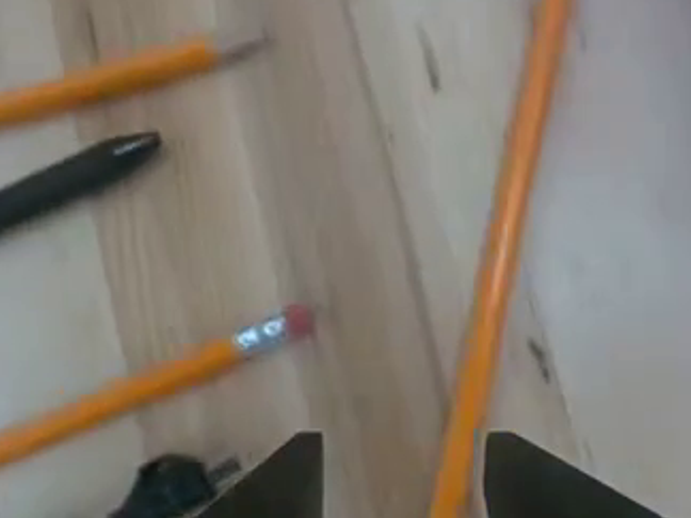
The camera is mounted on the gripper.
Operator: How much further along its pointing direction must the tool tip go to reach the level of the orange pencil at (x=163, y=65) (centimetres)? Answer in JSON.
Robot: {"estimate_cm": 9.5}
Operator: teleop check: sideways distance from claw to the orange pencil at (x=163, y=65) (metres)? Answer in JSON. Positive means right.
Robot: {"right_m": -0.056}
